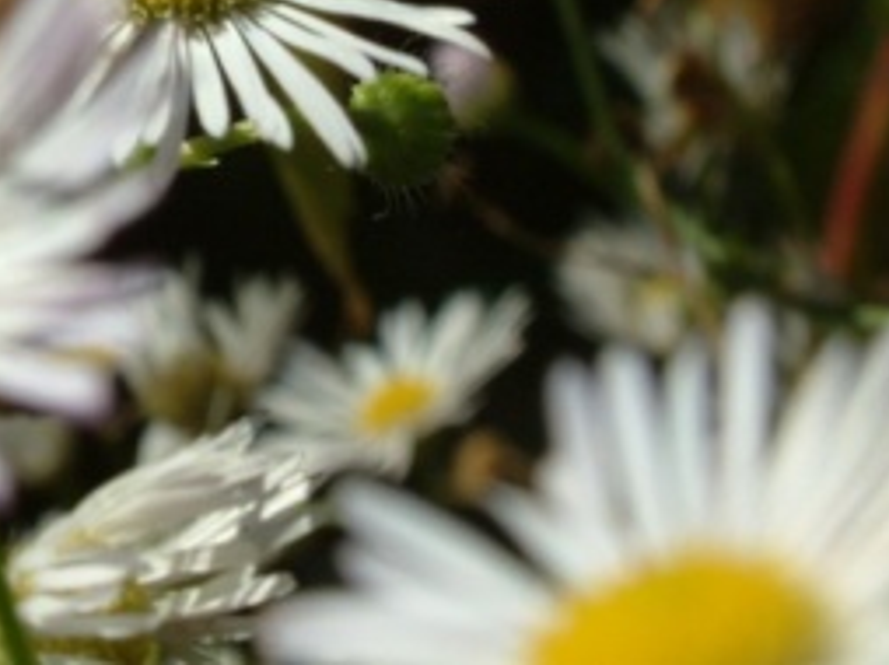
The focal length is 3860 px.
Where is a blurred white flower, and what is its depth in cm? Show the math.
Pixel: (393, 383)
Edges: (274, 439), (526, 316)
Size in pixels = sqrt((526 - 274)**2 + (439 - 316)**2) = 280 px
True size ~ 1.2 cm
Distance from the camera = focal length * true size / size in pixels = 3860 * 1.2 / 280 = 16.5 cm
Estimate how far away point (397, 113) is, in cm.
12.0
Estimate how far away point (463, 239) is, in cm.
19.1
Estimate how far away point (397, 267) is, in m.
0.188
